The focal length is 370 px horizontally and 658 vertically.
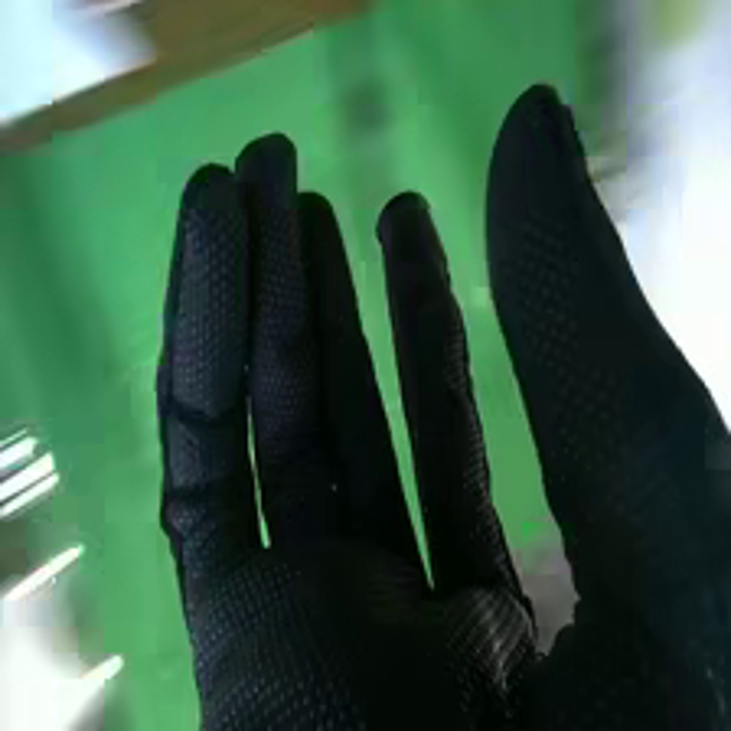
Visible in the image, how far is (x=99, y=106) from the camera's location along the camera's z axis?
32.4 cm

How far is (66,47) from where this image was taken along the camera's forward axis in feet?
0.83

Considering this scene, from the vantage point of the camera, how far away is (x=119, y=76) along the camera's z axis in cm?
29.8

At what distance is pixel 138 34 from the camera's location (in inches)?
10.50

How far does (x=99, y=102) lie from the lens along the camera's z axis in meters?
0.32

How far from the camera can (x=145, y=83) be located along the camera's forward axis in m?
0.32

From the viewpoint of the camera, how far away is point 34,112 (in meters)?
0.29

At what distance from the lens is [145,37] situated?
10.77 inches
